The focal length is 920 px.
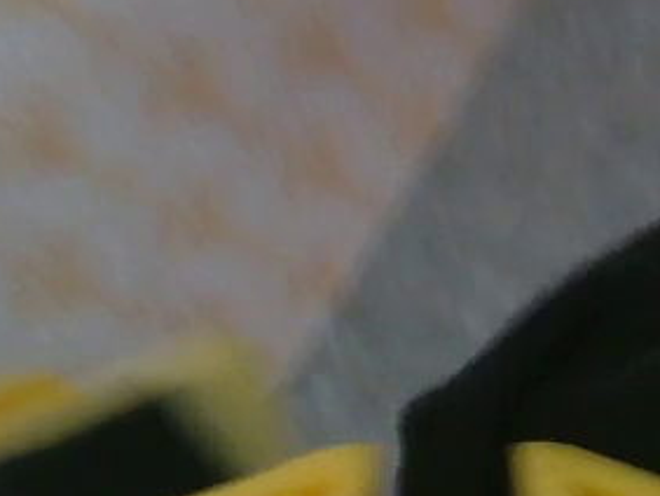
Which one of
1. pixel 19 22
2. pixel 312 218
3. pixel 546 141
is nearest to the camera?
pixel 19 22

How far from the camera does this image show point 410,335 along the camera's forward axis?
0.583 m

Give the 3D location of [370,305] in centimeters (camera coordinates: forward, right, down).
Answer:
(61.5, 2.8, 3.7)

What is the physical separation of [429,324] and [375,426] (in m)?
0.070

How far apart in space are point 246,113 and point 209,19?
7.1 centimetres

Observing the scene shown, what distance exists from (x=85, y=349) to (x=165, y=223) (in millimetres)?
95

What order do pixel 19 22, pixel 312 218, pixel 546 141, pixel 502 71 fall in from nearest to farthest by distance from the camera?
1. pixel 19 22
2. pixel 546 141
3. pixel 502 71
4. pixel 312 218

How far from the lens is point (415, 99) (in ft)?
2.237

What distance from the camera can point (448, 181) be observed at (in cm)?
60.7

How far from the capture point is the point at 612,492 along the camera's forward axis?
8.0 centimetres

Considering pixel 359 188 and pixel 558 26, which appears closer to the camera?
pixel 558 26

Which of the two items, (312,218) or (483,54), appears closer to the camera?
(483,54)

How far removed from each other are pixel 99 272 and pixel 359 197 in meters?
0.195

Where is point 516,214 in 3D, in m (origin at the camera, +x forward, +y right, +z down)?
(0.558, 0.115, -0.021)

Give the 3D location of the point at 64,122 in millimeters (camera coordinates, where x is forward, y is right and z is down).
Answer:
(548, -153, -74)

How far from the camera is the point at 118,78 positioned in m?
0.554

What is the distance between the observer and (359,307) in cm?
62.2

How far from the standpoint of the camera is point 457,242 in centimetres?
58.3

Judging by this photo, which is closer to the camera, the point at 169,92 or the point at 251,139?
the point at 169,92

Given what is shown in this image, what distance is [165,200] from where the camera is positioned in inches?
23.88

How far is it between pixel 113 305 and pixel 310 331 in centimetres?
13.0

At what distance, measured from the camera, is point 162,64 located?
564 millimetres

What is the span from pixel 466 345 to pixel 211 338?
20.6 centimetres
